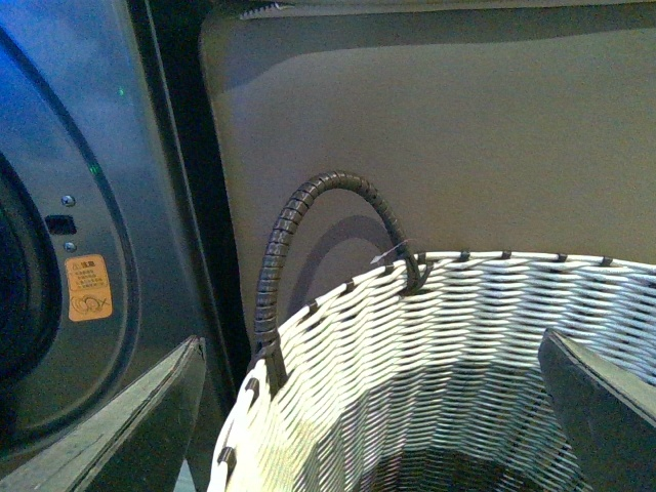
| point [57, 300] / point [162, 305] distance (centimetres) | 8.8 |
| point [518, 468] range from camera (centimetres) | 41.1 |
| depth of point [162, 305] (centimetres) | 32.3 |
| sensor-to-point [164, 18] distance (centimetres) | 24.8 |
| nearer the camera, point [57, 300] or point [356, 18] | point [356, 18] |
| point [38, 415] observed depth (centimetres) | 38.8 |
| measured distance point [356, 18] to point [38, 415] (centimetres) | 44.4 |
